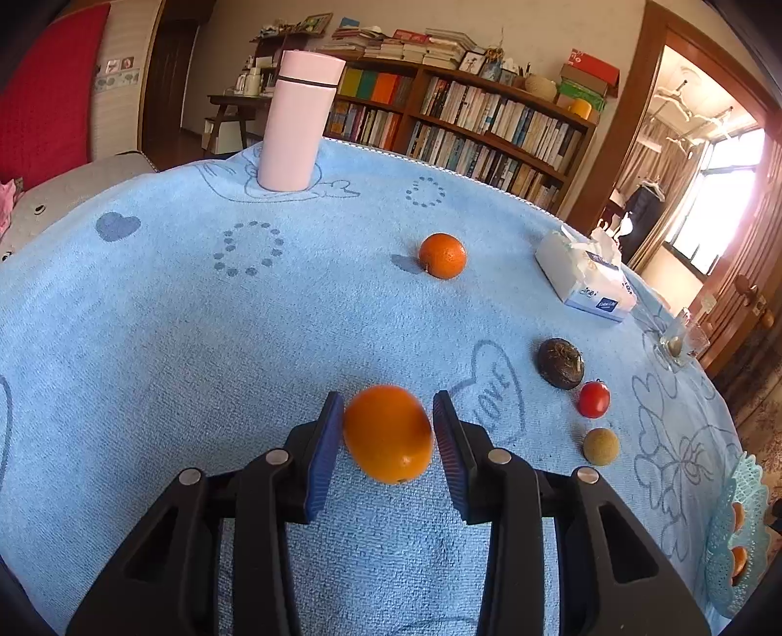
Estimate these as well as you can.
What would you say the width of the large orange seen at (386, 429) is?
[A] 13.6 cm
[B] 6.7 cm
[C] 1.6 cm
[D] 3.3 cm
[D] 3.3 cm
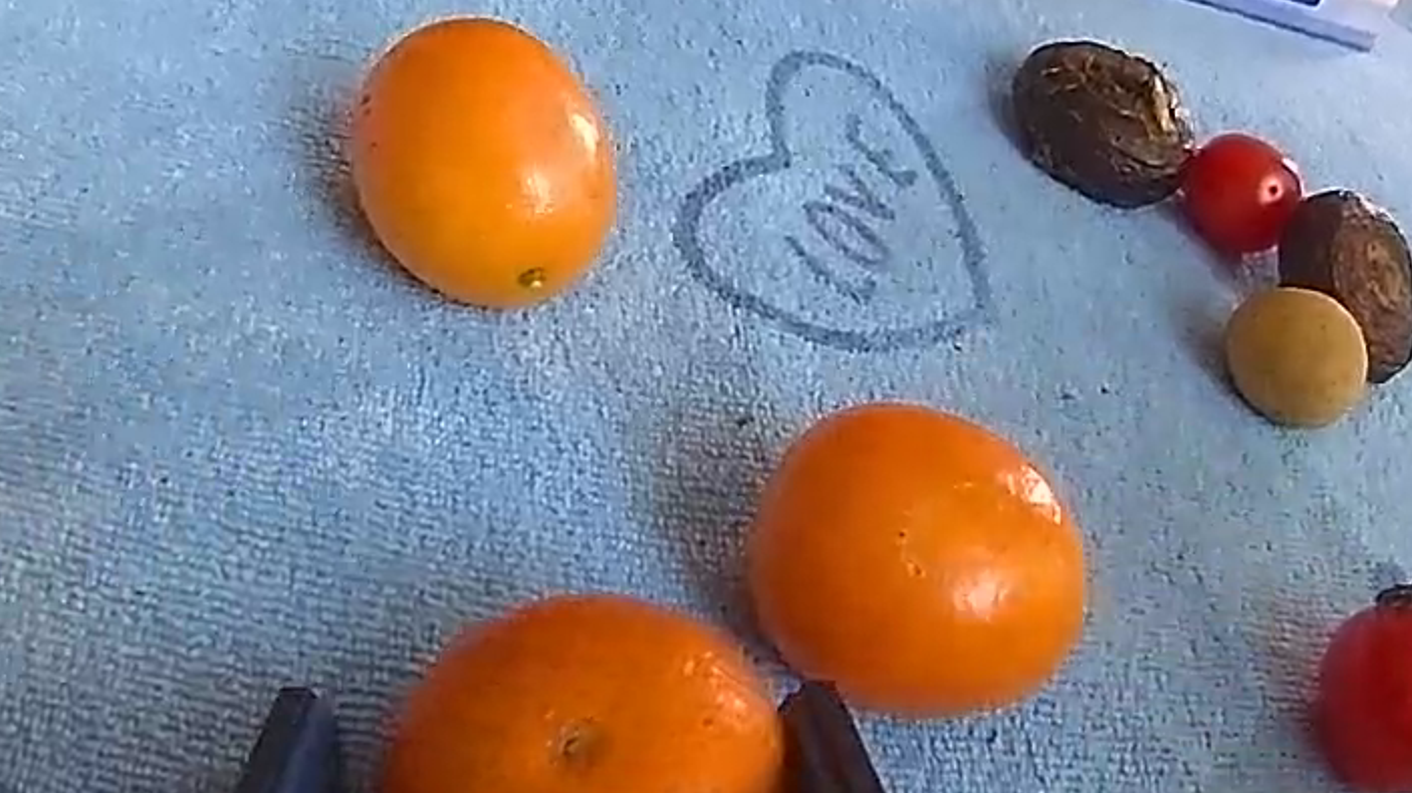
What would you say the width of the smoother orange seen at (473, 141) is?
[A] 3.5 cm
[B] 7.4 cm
[A] 3.5 cm
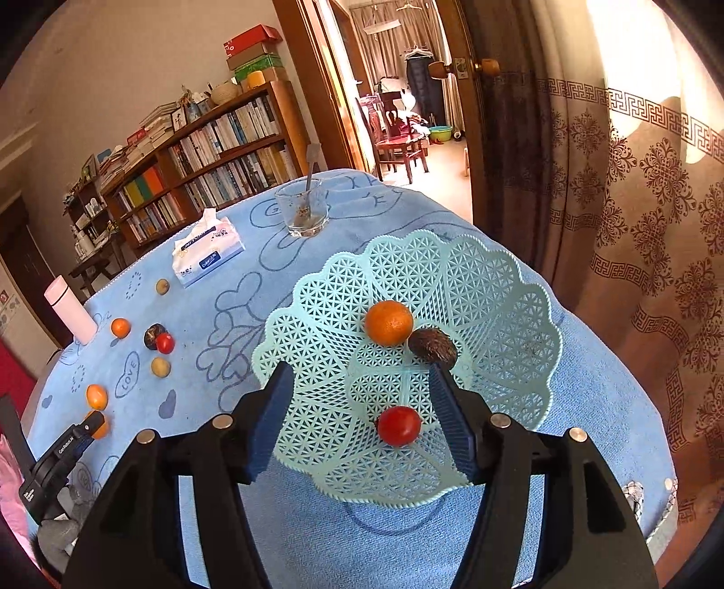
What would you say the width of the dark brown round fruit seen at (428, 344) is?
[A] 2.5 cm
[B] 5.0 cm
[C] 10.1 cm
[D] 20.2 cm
[A] 2.5 cm
